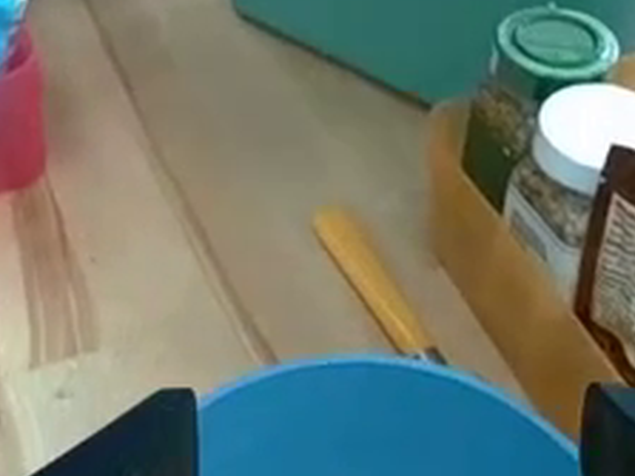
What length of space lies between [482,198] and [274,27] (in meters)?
0.22

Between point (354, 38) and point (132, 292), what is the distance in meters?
0.18

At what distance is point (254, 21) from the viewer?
53.4 centimetres

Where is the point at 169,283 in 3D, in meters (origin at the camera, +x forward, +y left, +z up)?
(0.403, 0.064, -0.020)

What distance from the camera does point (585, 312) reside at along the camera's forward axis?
32.0 cm

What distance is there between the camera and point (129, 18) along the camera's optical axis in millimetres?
544

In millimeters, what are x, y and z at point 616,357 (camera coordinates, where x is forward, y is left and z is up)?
(321, -104, -42)

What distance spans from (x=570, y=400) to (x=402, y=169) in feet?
0.52

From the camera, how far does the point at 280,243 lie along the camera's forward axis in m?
0.42

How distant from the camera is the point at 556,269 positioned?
1.062 feet

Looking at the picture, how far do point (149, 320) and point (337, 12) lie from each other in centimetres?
19.3

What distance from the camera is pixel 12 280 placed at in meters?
0.40

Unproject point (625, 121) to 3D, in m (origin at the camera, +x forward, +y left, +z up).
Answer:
(0.310, -0.102, 0.039)

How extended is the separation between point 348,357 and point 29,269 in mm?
183

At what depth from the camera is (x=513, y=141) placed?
1.144 feet

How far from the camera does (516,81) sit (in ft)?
1.11

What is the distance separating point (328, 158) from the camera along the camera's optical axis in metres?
0.46
